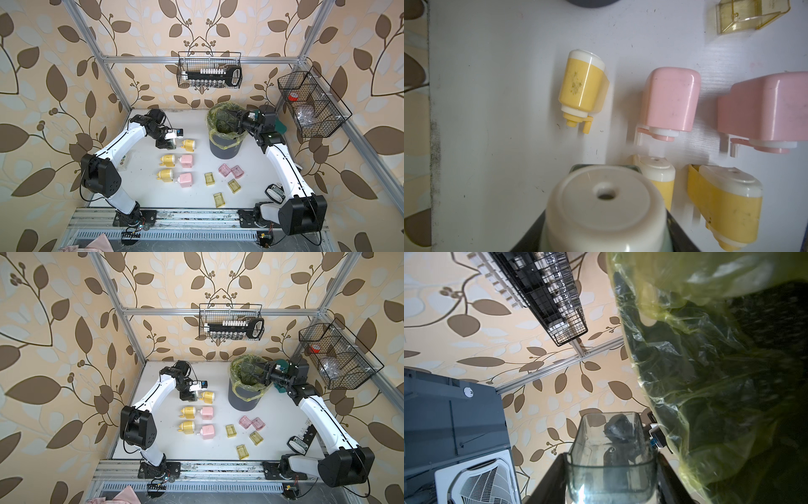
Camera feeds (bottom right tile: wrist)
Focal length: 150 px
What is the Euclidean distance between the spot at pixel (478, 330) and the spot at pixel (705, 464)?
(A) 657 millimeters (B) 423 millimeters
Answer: A
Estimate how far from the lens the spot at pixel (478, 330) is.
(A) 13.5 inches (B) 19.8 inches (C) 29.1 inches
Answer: B
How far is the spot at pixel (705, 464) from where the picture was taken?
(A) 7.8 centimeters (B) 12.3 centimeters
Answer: B
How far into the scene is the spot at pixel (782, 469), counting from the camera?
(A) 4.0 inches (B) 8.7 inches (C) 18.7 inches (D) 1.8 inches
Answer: A
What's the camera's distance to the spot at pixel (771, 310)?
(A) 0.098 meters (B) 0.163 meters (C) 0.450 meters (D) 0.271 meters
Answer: B
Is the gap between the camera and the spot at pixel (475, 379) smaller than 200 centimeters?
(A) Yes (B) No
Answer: A
